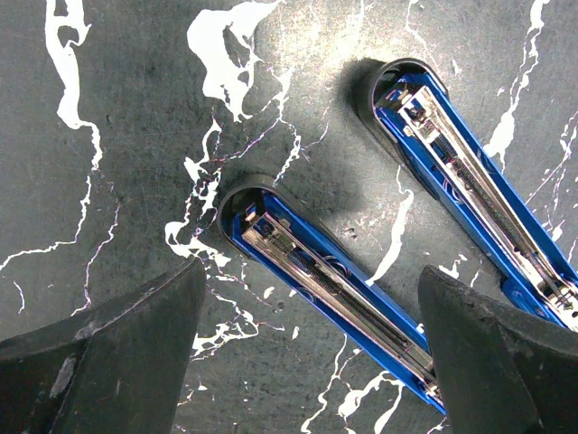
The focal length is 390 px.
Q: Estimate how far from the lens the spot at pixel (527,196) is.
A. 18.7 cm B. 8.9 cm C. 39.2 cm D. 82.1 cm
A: A
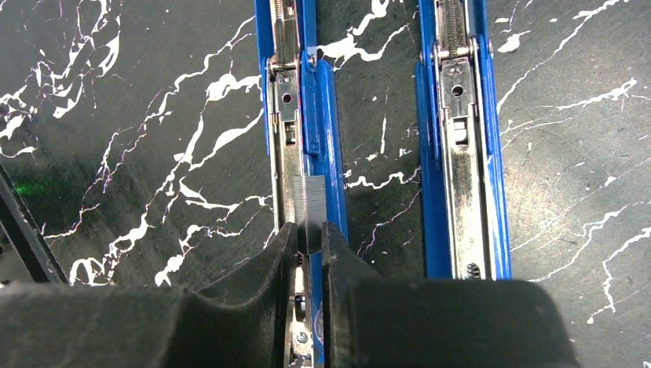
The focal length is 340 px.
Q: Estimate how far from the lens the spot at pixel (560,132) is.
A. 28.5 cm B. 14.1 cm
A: B
